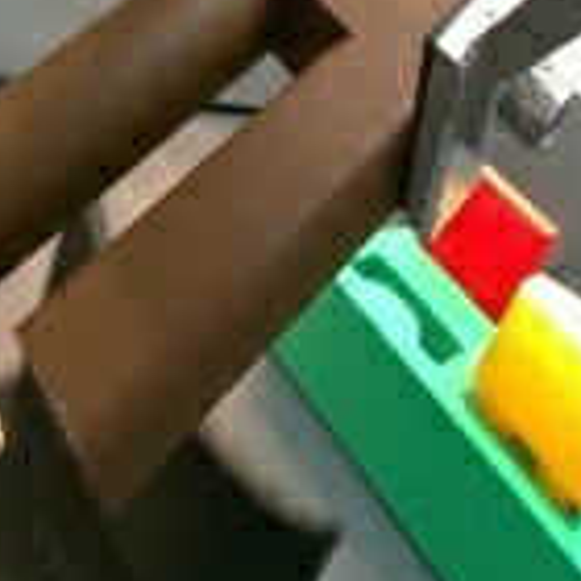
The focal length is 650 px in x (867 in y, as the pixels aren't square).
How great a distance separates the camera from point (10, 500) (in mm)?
207

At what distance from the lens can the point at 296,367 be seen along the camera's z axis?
1.098 feet

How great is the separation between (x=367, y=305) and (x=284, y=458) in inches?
2.64

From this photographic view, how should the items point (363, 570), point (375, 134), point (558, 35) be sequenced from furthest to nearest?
point (363, 570) → point (375, 134) → point (558, 35)

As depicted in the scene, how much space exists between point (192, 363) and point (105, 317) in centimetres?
1.6

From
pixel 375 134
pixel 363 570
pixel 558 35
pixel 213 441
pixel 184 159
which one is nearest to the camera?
pixel 558 35

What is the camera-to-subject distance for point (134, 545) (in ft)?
0.687

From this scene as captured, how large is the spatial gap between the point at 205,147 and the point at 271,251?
359 millimetres

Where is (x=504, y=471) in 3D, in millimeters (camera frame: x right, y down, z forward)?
(90, 56, 278)

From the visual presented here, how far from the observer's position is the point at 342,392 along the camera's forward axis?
1.050 ft

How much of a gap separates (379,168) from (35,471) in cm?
15.1

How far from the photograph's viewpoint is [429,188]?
12.5 centimetres

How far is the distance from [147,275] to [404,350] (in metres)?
0.207

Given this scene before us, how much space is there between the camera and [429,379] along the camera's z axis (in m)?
0.298

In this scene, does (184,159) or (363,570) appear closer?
(363,570)

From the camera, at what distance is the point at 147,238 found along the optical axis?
4.49 inches

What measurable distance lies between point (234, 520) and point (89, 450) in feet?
0.287

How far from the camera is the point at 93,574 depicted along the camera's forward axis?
0.675 feet

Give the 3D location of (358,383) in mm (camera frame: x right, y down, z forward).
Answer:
(33, 33, 314)

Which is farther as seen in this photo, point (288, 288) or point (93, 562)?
point (93, 562)

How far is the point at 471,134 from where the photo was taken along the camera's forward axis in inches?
4.71

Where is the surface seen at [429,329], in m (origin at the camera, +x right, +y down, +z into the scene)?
(0.074, 0.015, 0.350)

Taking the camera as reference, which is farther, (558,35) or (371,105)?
(371,105)
